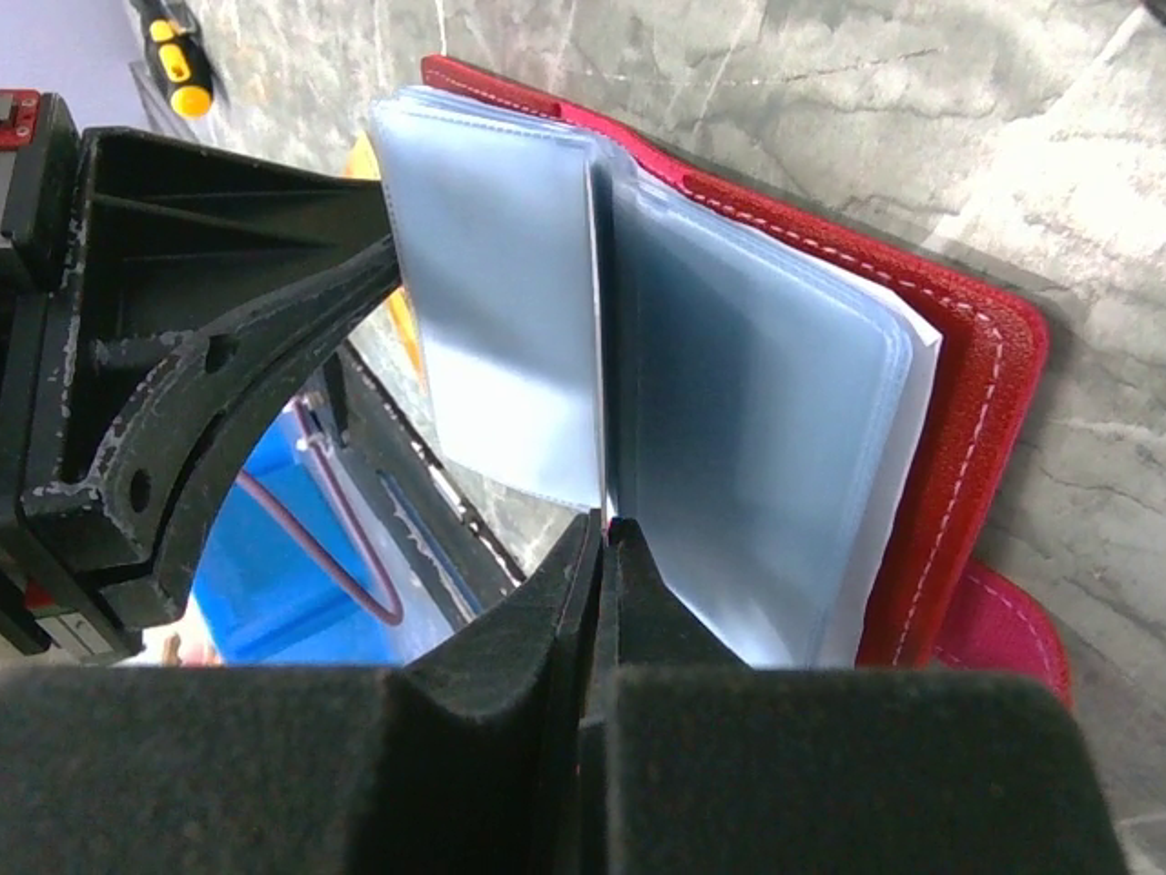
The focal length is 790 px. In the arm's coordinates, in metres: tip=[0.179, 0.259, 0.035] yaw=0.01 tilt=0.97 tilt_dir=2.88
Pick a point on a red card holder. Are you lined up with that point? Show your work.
Red card holder: pixel (990, 327)
Spot straight below the gripper: (674, 500)
Error right in the picture ≈ 0.049 m
Error up in the picture ≈ 0.059 m
Picture right, in the arm's axes = (cos(yaw), sin(yaw)) = (cos(0.01), sin(0.01)) = (1.000, 0.010)
Picture up, in the arm's axes = (-sin(yaw), cos(yaw)) = (-0.010, 1.000)
Move = error right × picture right + error up × picture up = 0.049 × (1.000, 0.010) + 0.059 × (-0.010, 1.000) = (0.048, 0.059) m
Target = tip + move = (0.179, 0.259) + (0.048, 0.059) = (0.227, 0.318) m
Length of the move = √(0.048² + 0.059²) = 0.076 m
Lined up (within 0.02 m)? 0.076 ≥ 0.02, so no
